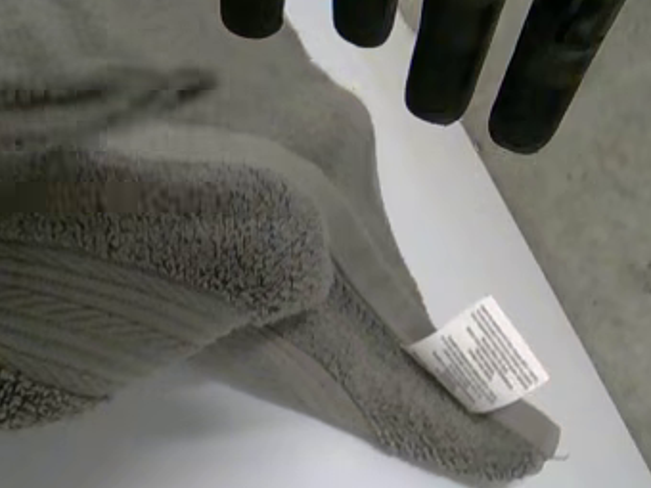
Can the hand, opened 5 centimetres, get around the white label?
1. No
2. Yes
2
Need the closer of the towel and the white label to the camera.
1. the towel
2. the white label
1
